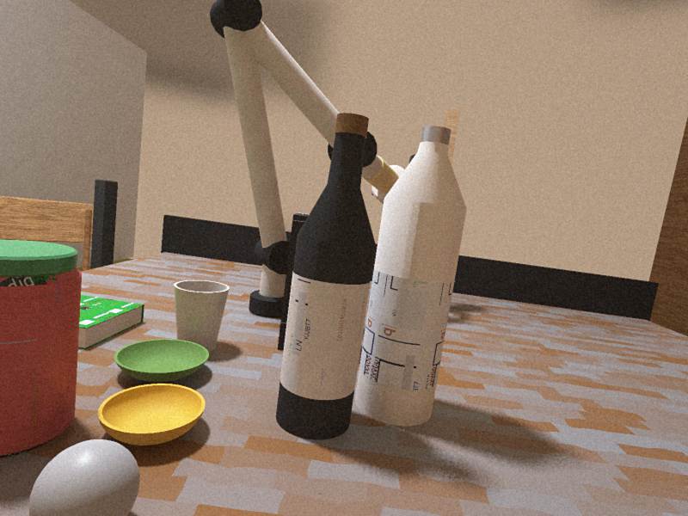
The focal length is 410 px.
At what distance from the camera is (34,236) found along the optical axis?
2.008 meters

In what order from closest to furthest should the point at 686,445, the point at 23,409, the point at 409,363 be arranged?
the point at 23,409, the point at 409,363, the point at 686,445

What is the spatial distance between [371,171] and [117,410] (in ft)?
1.801

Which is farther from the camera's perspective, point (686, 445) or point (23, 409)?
point (686, 445)

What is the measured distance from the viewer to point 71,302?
0.323m

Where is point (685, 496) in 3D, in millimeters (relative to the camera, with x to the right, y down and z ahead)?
(312, 217, 371)

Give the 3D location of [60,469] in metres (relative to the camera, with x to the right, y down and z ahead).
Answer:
(-0.160, 0.119, 0.230)

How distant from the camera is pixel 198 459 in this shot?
13.06 inches

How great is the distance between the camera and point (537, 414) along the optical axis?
495 millimetres

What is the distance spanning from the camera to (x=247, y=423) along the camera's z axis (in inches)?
15.46

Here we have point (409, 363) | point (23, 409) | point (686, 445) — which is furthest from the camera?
point (686, 445)

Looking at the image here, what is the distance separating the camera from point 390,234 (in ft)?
1.372

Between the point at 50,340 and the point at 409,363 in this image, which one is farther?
the point at 409,363

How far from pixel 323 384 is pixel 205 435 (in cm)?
11.5

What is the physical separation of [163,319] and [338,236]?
426mm

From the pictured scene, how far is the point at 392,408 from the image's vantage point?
0.425 meters

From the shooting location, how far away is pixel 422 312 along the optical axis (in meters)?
0.411

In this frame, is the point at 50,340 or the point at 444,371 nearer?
the point at 50,340

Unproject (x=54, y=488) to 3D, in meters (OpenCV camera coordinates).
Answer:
(-0.159, 0.127, 0.223)

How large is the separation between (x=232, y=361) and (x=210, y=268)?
0.623 m

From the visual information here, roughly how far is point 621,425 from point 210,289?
56.1cm

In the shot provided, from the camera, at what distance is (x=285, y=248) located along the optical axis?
72.9 cm

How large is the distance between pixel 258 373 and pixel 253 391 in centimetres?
4.8
